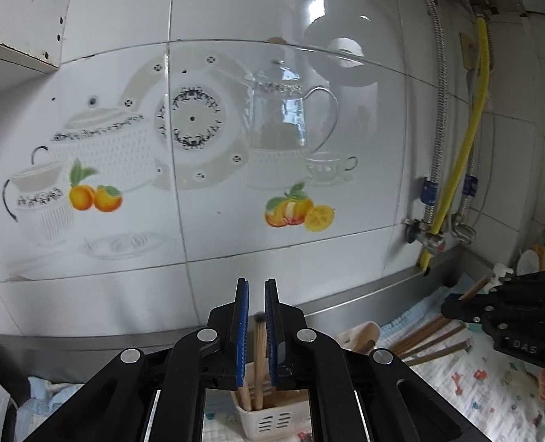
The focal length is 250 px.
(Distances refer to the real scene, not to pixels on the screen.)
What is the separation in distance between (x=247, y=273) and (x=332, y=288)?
0.155 meters

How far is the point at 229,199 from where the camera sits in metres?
0.275

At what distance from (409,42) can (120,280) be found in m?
0.547

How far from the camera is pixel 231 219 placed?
28.4 cm

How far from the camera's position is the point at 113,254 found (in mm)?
245

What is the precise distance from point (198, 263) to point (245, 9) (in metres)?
0.305

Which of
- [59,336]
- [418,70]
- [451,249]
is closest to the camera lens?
[59,336]

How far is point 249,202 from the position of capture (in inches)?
11.21

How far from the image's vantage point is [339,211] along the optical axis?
33.7 cm

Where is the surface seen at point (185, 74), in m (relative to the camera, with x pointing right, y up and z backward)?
(-0.085, 0.148, -0.208)

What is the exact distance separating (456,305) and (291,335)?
0.569ft

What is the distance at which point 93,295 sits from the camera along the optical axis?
251 mm

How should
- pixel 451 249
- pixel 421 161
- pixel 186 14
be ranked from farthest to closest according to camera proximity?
pixel 451 249
pixel 421 161
pixel 186 14

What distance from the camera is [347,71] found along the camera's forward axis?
26.5 centimetres

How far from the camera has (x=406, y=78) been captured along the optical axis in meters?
0.299

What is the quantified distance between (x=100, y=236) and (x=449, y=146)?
593 mm

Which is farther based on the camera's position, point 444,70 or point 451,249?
point 451,249

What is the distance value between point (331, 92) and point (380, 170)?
0.137 meters

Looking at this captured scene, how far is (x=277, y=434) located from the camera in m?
0.242

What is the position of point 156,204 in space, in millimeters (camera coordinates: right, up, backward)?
(-124, 18, -246)

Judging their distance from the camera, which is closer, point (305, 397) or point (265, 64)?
point (305, 397)

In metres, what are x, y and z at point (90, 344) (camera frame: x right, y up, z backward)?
(-0.262, -0.181, -0.257)

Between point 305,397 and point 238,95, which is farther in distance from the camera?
point 238,95
